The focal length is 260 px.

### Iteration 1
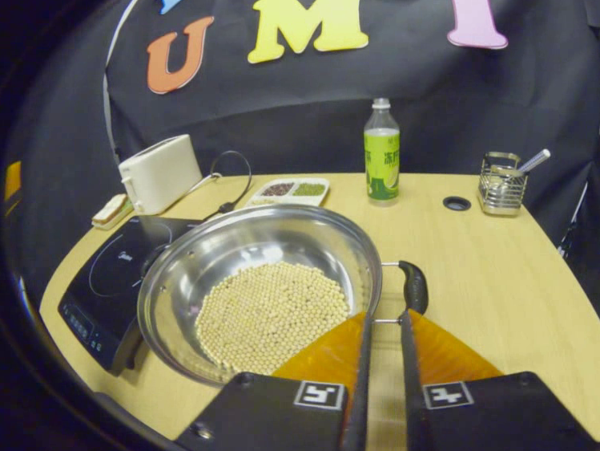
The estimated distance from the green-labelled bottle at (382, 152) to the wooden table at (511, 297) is 13 inches.
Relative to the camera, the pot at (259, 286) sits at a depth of 12 inches.
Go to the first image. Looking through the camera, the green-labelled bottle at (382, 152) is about 16 inches away.

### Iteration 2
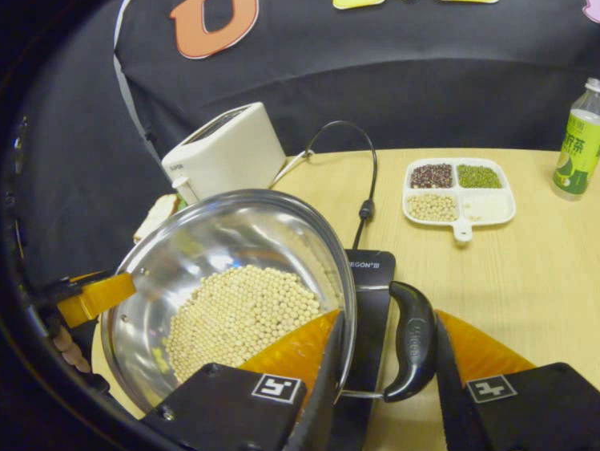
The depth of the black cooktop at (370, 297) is 8 inches.

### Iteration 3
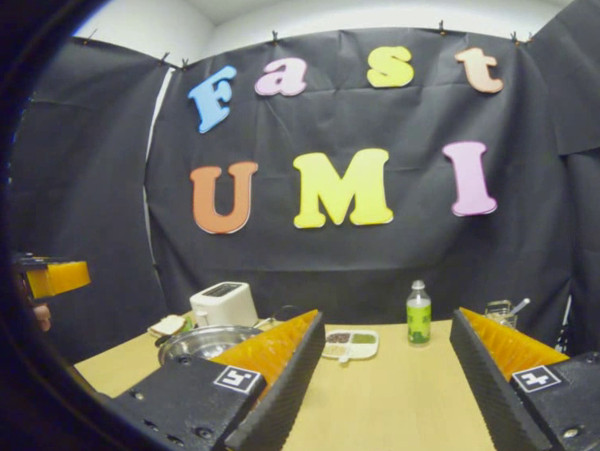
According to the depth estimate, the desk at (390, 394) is 16 inches from the camera.
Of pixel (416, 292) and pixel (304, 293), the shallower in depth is pixel (416, 292).
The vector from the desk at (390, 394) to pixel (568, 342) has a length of 37 inches.

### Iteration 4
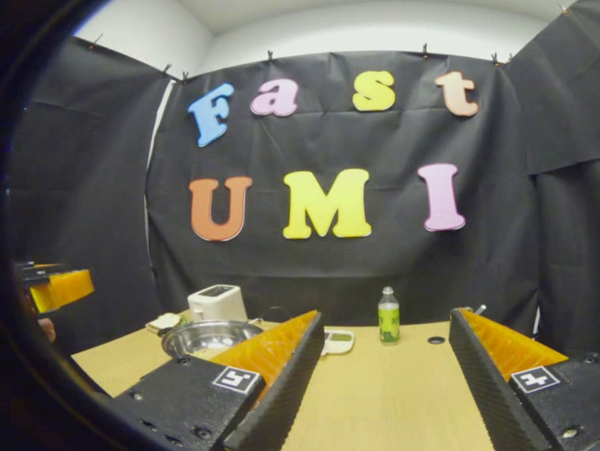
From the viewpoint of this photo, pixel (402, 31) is 43 inches away.
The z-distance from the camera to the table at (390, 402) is 16 inches.
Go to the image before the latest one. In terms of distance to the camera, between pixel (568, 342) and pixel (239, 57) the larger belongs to pixel (239, 57).
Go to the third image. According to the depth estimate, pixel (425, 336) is 22 inches from the camera.
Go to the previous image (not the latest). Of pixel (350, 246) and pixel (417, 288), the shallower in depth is pixel (417, 288).
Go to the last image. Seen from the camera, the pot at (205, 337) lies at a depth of 27 inches.
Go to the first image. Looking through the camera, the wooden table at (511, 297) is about 9 inches away.
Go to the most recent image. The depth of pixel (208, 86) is 45 inches.
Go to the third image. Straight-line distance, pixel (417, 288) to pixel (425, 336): 6 inches.
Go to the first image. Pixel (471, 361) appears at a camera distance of 3 inches.
